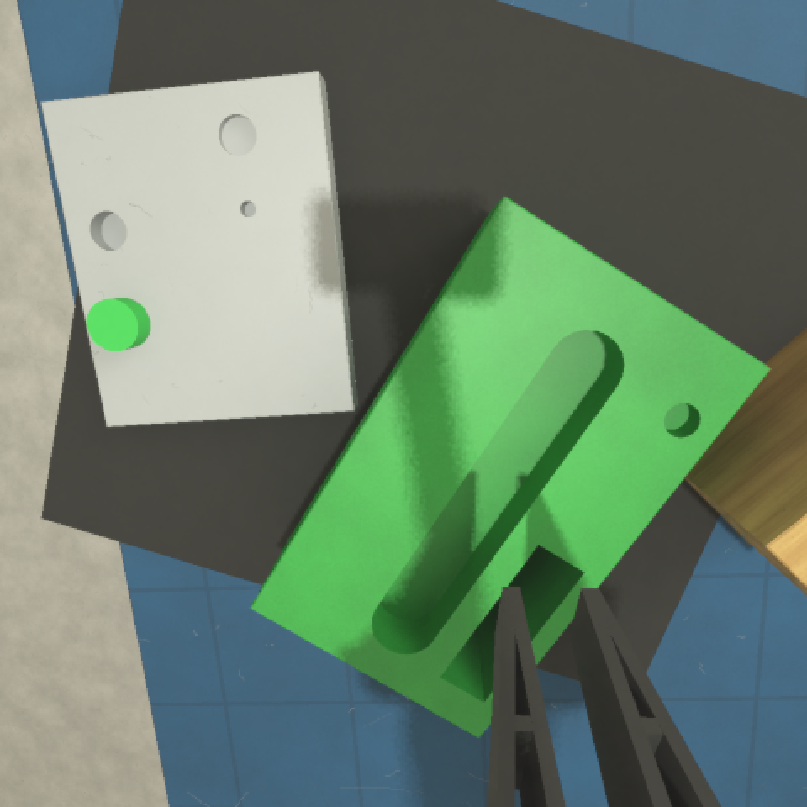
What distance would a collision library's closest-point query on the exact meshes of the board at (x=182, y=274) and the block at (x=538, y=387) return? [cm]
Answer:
Roughly 0.4 cm.
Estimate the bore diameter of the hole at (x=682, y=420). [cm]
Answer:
Roughly 1.0 cm.
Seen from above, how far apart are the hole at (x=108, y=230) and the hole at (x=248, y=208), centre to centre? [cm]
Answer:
Roughly 5.2 cm.
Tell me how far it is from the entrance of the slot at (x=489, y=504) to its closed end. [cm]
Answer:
Roughly 2.0 cm.
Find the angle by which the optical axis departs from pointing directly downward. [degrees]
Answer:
Roughly 14 deg.
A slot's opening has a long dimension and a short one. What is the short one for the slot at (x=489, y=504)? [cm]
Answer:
Roughly 2.2 cm.
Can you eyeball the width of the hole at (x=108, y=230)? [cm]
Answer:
Roughly 1.4 cm.
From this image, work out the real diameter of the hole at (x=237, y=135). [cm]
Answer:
Roughly 1.3 cm.
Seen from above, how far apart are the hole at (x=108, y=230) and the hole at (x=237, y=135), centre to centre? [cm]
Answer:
Roughly 5.8 cm.
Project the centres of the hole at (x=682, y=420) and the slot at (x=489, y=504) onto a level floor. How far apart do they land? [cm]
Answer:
Roughly 6.2 cm.
